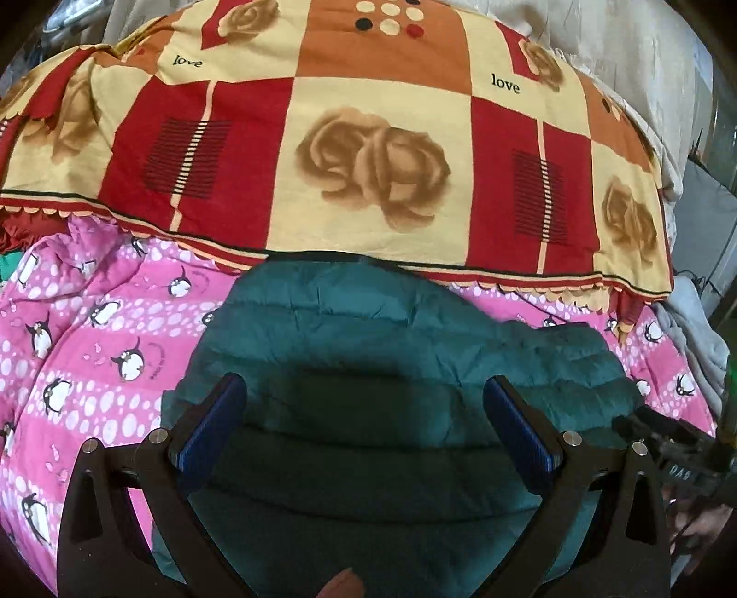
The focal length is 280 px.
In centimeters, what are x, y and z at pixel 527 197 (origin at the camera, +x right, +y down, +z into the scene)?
(24.7, -16.0, 36.1)

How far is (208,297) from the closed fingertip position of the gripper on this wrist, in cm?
26.6

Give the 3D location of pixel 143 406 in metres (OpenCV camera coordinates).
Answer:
(-0.190, 0.090, 0.176)

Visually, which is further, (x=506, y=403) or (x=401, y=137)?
(x=401, y=137)

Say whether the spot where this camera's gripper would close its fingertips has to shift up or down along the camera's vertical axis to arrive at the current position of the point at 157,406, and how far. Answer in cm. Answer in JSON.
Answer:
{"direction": "down", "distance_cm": 5.3}

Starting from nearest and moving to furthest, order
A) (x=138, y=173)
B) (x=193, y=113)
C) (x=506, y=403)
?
(x=506, y=403), (x=138, y=173), (x=193, y=113)

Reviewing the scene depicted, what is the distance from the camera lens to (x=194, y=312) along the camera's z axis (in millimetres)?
286

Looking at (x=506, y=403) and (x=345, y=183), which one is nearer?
(x=506, y=403)

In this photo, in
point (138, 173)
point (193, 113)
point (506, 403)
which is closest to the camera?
point (506, 403)

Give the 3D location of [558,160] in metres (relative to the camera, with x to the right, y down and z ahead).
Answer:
(0.325, -0.238, 0.353)

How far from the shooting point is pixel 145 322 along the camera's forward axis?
25.7 cm

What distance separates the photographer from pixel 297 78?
12.18 inches

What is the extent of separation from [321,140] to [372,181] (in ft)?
0.300

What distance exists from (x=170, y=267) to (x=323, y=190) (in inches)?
9.52

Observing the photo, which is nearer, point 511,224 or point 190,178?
point 190,178

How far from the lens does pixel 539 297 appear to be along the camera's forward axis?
401 millimetres

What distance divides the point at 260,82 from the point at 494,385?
46.0 cm

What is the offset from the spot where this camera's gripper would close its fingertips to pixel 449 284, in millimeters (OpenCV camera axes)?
(119, -59, 255)

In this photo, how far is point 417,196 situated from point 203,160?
11.76 inches

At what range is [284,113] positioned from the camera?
323mm

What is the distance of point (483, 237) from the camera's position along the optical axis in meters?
0.370

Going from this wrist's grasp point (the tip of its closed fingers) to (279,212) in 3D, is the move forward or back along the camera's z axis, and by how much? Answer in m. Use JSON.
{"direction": "forward", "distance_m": 0.212}

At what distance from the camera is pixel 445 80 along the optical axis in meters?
0.315

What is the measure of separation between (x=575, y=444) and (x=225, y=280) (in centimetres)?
38.2

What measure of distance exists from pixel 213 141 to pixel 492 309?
47.8 centimetres

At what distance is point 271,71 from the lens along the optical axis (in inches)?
11.84

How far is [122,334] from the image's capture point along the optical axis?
236mm
